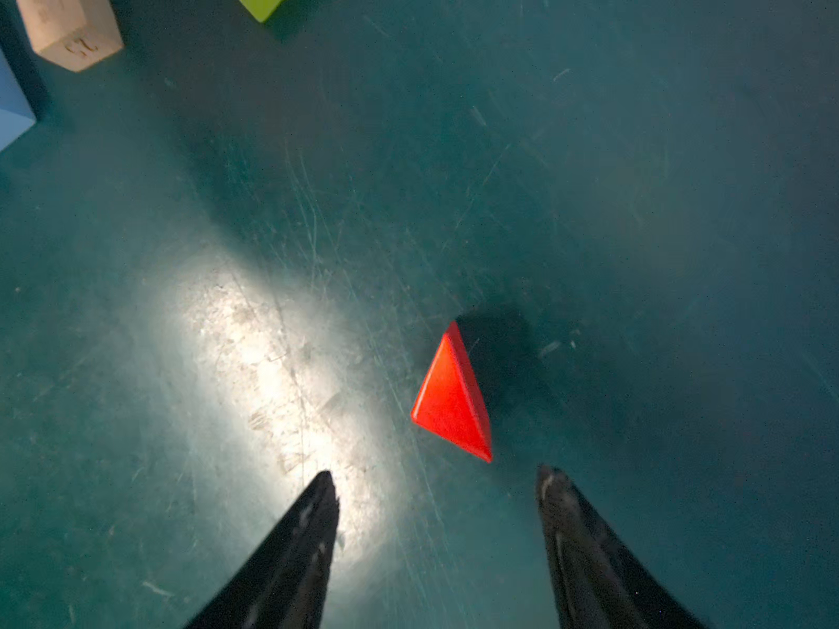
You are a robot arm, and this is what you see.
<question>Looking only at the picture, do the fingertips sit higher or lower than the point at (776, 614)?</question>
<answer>Higher</answer>
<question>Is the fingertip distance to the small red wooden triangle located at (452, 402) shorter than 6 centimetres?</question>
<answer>Yes</answer>
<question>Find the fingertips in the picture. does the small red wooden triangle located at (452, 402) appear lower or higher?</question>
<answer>Higher</answer>
